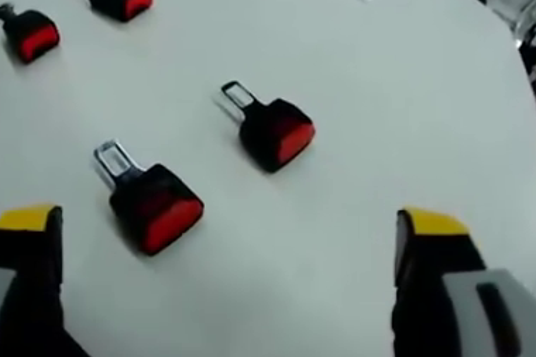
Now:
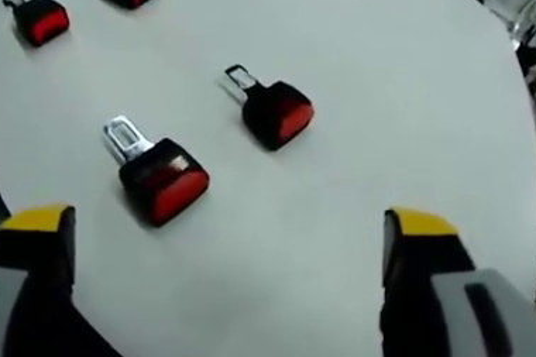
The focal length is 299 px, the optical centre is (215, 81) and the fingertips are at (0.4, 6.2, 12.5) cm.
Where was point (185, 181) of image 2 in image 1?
[178, 209]
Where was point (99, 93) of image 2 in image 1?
[90, 111]
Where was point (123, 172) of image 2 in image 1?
[114, 199]
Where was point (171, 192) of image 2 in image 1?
[163, 221]
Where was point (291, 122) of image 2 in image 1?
[290, 142]
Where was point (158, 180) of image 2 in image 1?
[150, 208]
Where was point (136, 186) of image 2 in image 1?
[127, 214]
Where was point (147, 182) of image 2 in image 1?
[139, 210]
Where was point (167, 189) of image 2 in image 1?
[159, 218]
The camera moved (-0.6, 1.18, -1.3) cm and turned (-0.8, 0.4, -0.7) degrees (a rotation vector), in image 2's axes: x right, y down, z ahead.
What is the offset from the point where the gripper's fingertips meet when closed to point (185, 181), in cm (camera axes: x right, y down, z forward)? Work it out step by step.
In image 1: (178, 209)
Lens distortion: too large to triangulate
Depth by eye ~ 18.6 cm
Right of the camera ~ -1.9 cm
Down from the camera ~ 6.5 cm
Offset = (right, down, depth) - fingertips = (-1.9, 6.5, 18.6) - (0.4, 6.2, 12.5) = (-2.3, 0.3, 6.1) cm
Would the fingertips close on that exact spot? no
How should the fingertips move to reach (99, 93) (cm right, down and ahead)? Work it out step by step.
In image 1: (90, 111)
Lens distortion: too large to triangulate
Depth by eye ~ 25.4 cm
Right of the camera ~ -10.4 cm
Down from the camera ~ 1.1 cm
Offset = (right, down, depth) - fingertips = (-10.4, 1.1, 25.4) - (0.4, 6.2, 12.5) = (-10.8, -5.1, 12.9) cm
Would the fingertips close on that exact spot? no
